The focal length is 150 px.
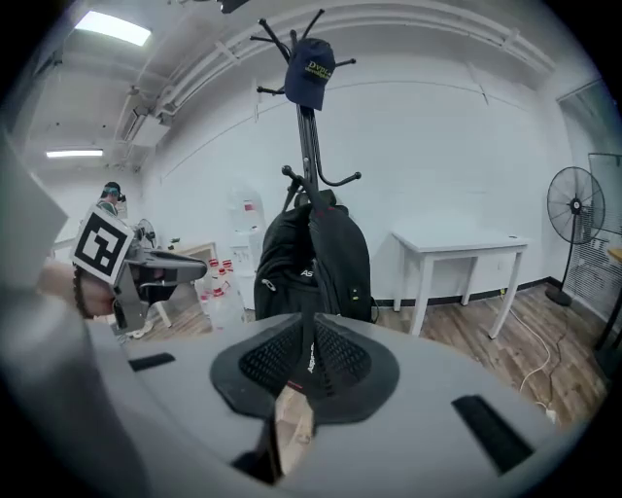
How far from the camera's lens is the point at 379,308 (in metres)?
1.264

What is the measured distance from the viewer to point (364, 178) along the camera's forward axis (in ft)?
3.640

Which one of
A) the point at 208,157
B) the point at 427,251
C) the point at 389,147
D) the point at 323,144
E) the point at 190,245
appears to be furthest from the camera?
the point at 190,245

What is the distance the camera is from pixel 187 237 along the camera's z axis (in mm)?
2009

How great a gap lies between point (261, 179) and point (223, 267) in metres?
1.045

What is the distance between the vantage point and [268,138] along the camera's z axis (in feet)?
4.133

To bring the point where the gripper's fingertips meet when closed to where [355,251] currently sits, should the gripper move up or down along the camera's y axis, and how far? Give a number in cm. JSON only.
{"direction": "up", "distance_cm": 3.9}

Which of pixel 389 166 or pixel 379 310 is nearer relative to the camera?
pixel 389 166

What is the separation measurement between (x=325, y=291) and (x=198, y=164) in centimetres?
241.9

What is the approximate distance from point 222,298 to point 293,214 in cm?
96.3

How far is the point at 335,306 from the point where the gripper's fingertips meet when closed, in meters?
0.185

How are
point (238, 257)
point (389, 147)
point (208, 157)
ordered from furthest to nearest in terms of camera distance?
point (208, 157)
point (238, 257)
point (389, 147)

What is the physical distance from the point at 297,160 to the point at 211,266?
1531 mm

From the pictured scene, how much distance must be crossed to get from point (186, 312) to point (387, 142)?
2.769 metres

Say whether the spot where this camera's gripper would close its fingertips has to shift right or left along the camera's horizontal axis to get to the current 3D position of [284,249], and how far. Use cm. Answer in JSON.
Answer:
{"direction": "left", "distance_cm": 5.5}

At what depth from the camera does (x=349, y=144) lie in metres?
1.079

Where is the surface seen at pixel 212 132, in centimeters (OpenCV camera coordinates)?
(-129.7, -148.3, 144.8)

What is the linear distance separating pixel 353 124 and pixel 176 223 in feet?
9.868

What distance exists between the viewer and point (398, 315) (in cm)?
112.6

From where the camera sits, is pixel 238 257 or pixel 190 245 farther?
pixel 190 245

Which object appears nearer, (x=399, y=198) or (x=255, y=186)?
(x=399, y=198)

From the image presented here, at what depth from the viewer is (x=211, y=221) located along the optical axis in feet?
5.667

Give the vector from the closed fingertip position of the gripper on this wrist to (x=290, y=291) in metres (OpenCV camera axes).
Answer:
(-0.043, 0.060, 0.240)

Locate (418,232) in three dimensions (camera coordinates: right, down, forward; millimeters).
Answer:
(758, -83, 898)

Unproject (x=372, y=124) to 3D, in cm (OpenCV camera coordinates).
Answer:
(52.3, -101.5, 97.5)

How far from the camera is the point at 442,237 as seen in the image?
0.698 meters

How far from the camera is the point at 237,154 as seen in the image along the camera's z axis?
1400 mm
